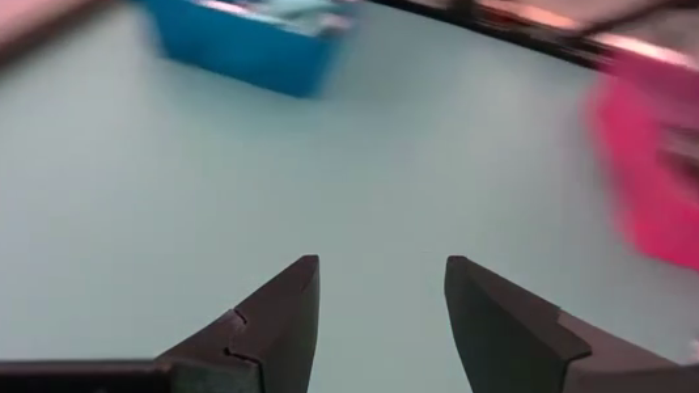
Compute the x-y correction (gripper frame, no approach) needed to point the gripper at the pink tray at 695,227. 0.261 metres right / 0.076 metres down.
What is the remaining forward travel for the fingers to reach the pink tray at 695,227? ~0.203 metres.
